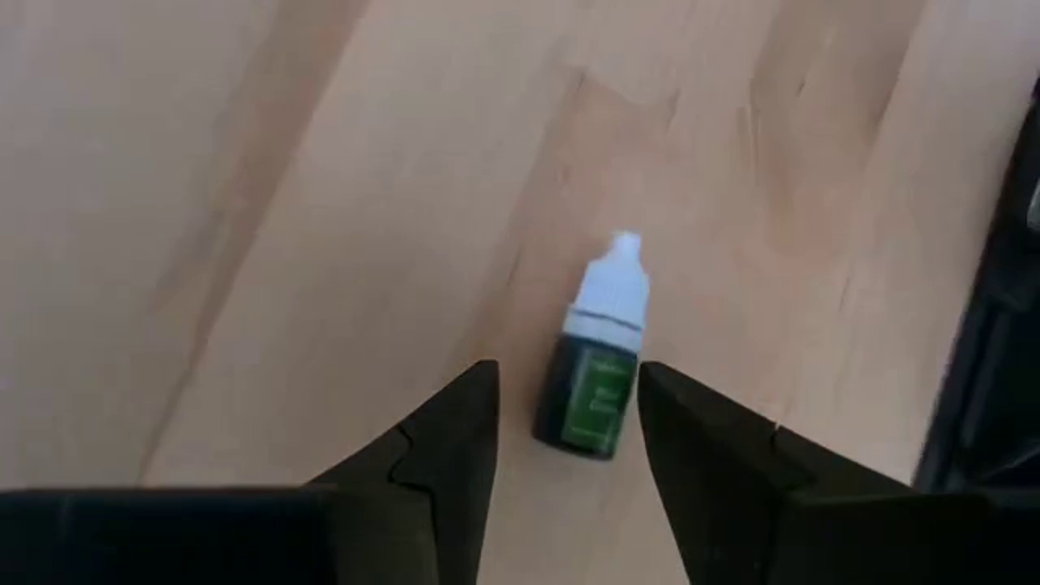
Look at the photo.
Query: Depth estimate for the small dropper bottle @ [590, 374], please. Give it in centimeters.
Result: ~11.3 centimeters
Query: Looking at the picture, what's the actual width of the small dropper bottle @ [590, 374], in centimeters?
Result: ~1.7 centimeters
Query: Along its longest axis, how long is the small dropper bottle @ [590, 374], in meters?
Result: ~0.053 meters
